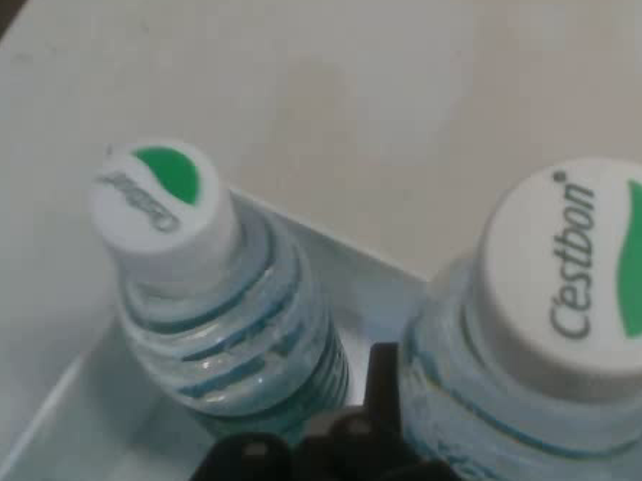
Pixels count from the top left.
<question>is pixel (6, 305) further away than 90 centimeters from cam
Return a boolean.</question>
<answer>False</answer>
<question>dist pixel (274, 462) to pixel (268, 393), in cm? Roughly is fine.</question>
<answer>15 centimeters</answer>
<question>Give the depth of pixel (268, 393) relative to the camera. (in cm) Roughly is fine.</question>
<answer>27 centimeters</answer>
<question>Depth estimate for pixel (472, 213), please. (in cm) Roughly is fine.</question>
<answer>41 centimeters</answer>
